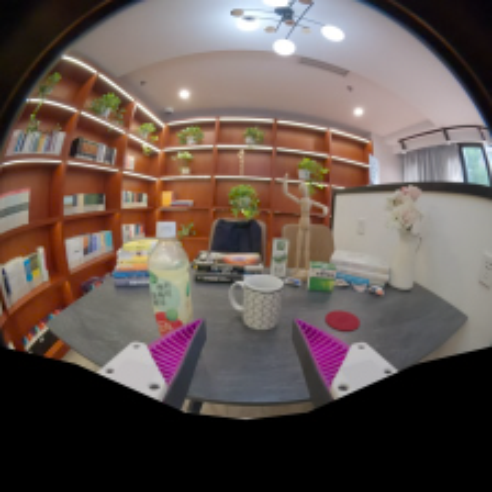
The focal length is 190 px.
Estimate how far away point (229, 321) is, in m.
0.39
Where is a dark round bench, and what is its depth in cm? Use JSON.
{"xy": [341, 321], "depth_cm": 38.0}
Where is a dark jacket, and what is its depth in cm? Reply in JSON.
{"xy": [238, 231], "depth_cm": 127.2}
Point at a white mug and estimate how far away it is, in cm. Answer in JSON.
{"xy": [260, 302], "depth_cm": 35.2}
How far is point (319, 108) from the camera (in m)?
1.96
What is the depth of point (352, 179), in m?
2.51
